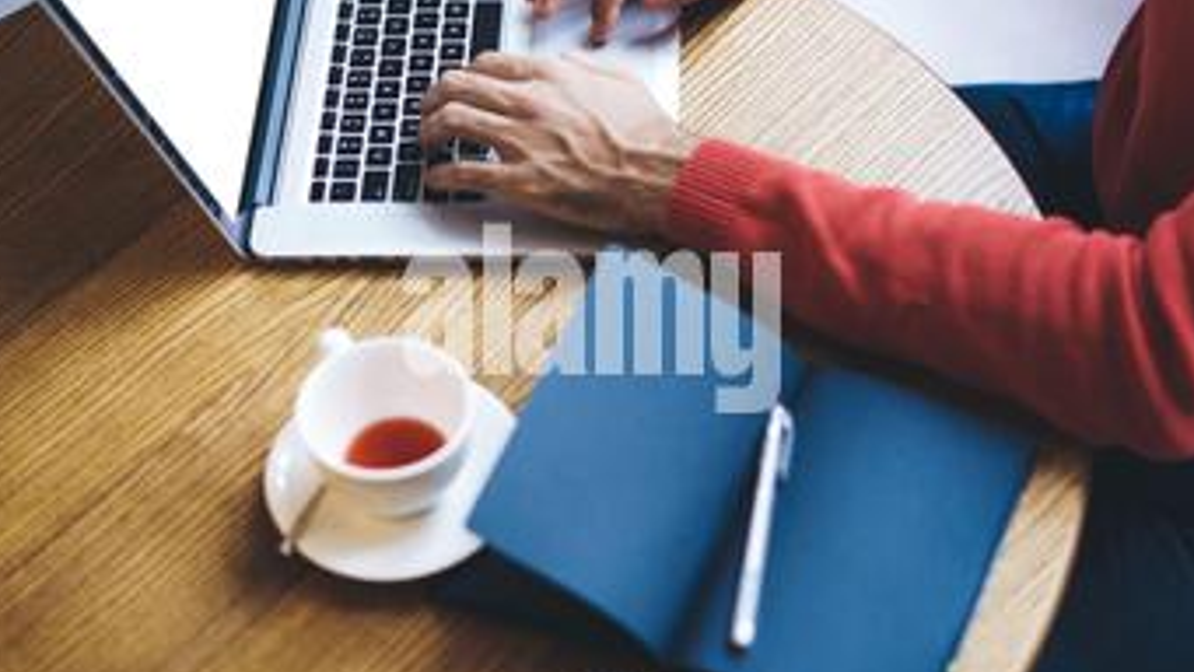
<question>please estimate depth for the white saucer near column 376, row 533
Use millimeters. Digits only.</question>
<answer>1205</answer>
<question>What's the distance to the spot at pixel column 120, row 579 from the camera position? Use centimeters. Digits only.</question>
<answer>122.1</answer>
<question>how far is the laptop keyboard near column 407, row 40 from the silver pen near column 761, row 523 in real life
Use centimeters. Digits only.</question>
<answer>44.3</answer>
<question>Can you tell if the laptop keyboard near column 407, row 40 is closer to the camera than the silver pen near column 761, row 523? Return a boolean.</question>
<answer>False</answer>
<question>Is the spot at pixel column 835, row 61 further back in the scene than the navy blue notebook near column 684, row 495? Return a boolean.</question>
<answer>True</answer>
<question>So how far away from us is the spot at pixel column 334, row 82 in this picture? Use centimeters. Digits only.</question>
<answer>140.3</answer>
